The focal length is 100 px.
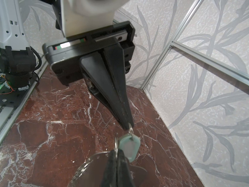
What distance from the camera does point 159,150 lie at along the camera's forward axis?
1.613 feet

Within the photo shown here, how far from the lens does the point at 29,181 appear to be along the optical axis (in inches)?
8.71

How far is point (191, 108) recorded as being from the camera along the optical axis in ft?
2.006

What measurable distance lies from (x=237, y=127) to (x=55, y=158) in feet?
2.182

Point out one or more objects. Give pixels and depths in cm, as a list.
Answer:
- white-tagged key (129, 146): 10.8 cm

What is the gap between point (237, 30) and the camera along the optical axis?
51.5cm

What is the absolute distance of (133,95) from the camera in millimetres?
773

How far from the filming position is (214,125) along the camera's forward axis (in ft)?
1.697

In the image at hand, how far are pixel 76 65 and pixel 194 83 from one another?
0.678m

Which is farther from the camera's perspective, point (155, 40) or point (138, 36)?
point (155, 40)

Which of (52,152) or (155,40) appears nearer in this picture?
(52,152)

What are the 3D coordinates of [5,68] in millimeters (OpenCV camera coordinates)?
(-365, -72, 290)

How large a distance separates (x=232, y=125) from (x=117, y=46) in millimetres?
597

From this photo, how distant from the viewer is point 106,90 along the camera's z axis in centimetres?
10.0

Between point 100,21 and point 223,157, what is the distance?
2.118 feet

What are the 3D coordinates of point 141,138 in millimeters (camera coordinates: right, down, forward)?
(73, 194, 491)

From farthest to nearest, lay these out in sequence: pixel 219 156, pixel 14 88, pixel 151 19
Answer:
pixel 151 19 → pixel 219 156 → pixel 14 88

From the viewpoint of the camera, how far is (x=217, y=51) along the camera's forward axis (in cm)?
56.3
